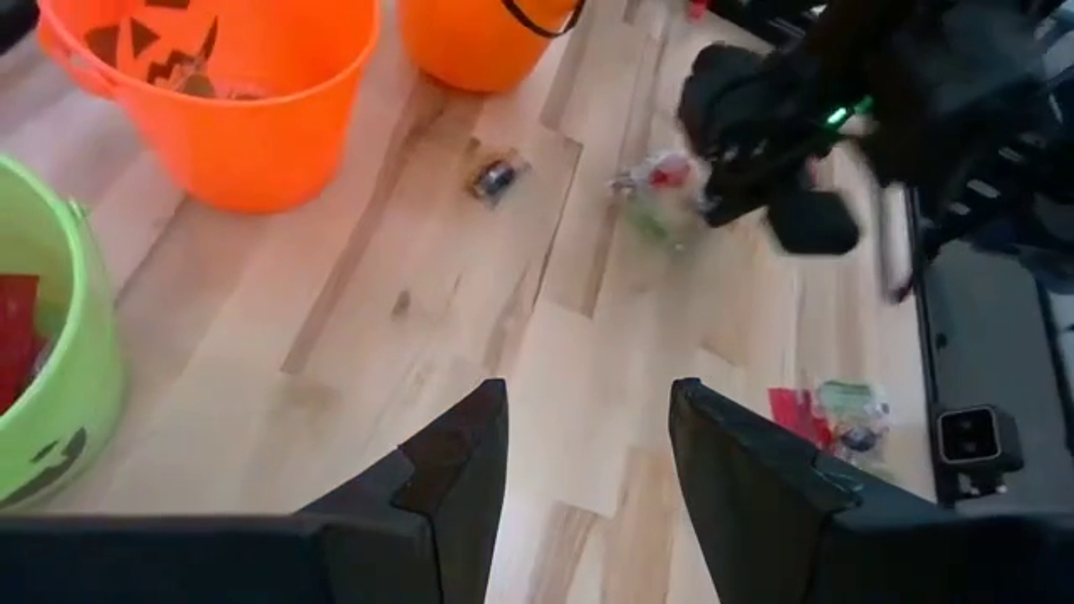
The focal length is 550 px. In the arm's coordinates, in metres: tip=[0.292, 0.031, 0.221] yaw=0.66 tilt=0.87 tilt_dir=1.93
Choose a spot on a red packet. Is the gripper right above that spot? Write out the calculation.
Red packet: at (17, 284)
Spot straight below the gripper: (423, 518)
Offset right in the image ≈ -0.204 m
Offset up in the image ≈ 0.091 m
Image right, in the arm's axes = (cos(yaw), sin(yaw)) = (cos(0.66), sin(0.66)) = (0.790, 0.613)
Image up, in the arm's axes = (-sin(yaw), cos(yaw)) = (-0.613, 0.790)
Move = offset right * image right + offset up * image up = -0.204 * (0.790, 0.613) + 0.091 * (-0.613, 0.790) = (-0.217, -0.053) m
Target = tip + move = (0.292, 0.031) + (-0.217, -0.053) = (0.075, -0.022) m
Length of the move = sqrt((-0.217)^2 + (-0.053)^2) = 0.223 m
Lined up (within 0.02 m)? 0.223 >= 0.02, so no
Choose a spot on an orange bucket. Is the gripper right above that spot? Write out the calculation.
Orange bucket: at (229, 74)
Spot straight below the gripper: (423, 518)
Offset right in the image ≈ -0.161 m
Offset up in the image ≈ 0.273 m
Image right, in the arm's axes = (cos(yaw), sin(yaw)) = (cos(0.66), sin(0.66)) = (0.790, 0.613)
Image up, in the arm's axes = (-sin(yaw), cos(yaw)) = (-0.613, 0.790)
Move = offset right * image right + offset up * image up = -0.161 * (0.790, 0.613) + 0.273 * (-0.613, 0.790) = (-0.295, 0.117) m
Target = tip + move = (0.292, 0.031) + (-0.295, 0.117) = (-0.003, 0.148) m
Length of the move = sqrt((-0.295)^2 + 0.117^2) = 0.317 m
Lined up (within 0.02 m)? 0.317 >= 0.02, so no
